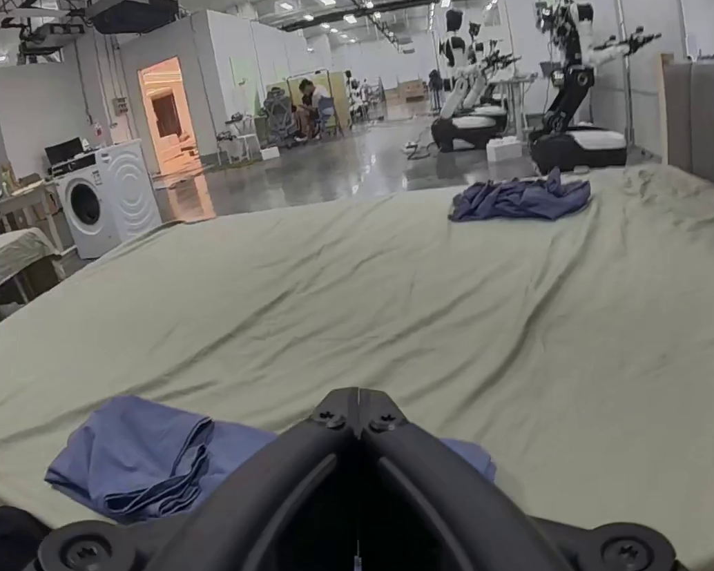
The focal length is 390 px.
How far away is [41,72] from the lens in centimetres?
492.8

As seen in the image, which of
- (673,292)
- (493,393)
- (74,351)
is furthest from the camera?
(74,351)

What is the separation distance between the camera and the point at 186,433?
0.387m

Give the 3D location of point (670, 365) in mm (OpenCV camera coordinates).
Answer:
(362, 107, 360)

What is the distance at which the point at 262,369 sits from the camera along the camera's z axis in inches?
20.36

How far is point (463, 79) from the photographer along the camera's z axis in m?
3.640

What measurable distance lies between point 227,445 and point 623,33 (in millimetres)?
3844

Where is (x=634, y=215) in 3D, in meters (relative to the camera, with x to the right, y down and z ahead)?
(0.620, -0.137, 0.725)

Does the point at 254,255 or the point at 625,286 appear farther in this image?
the point at 254,255

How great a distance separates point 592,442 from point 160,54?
330.31 inches

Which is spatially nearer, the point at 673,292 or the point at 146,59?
the point at 673,292

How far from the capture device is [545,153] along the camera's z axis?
2.372m

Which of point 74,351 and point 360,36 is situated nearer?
point 74,351

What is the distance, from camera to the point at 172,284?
84.1cm

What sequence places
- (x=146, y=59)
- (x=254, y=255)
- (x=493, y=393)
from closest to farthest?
(x=493, y=393) < (x=254, y=255) < (x=146, y=59)

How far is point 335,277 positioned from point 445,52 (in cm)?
379.8

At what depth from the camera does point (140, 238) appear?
1.281 m

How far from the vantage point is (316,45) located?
669.1 cm

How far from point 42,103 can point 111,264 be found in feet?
23.532

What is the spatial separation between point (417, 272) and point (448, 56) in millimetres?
3789

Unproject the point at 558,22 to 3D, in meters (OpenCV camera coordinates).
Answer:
(1.380, -1.725, 2.010)

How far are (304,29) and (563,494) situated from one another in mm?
8252

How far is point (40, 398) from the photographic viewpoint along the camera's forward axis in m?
0.491
